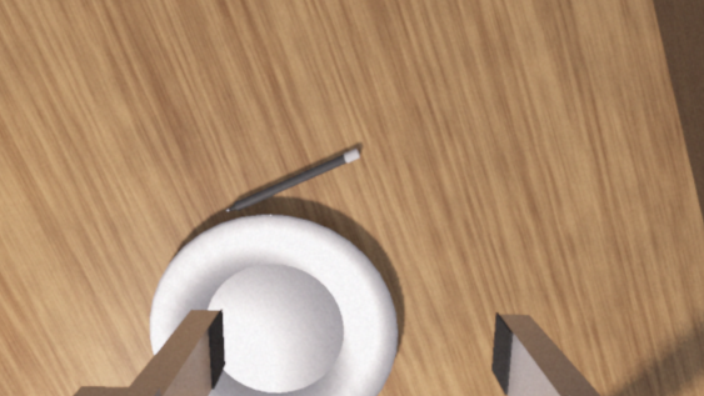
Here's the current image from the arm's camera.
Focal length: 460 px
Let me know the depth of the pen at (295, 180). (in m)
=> 0.411 m.
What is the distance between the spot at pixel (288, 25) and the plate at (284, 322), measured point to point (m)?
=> 0.275 m.
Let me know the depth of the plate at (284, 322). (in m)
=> 0.441 m.
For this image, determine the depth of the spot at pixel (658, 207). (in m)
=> 0.428 m.
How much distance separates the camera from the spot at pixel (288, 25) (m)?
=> 0.395 m.
